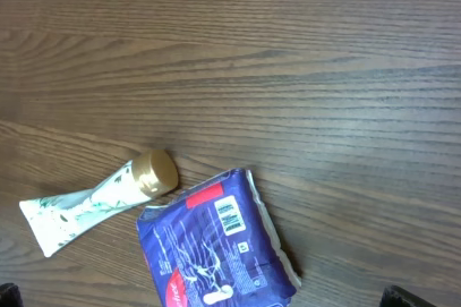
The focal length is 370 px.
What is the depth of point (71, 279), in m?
0.468
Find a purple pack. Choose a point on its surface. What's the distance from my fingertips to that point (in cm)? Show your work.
Where the fingertips would meet: pixel (197, 305), depth: about 9.5 cm
Purple pack: pixel (225, 278), depth: about 32.8 cm
Forward = object depth - fingertip depth = 32.8 - 9.5 = 23.3 cm
Right of the fingertips: about 2.5 cm
Down from the fingertips: about 6.1 cm
Straight-line distance = sqrt(forward^2 + right^2 + down^2) = sqrt(23.3^2 + 2.5^2 + 6.1^2) = 24.2 cm
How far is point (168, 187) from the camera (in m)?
0.377
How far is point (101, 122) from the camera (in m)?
0.448
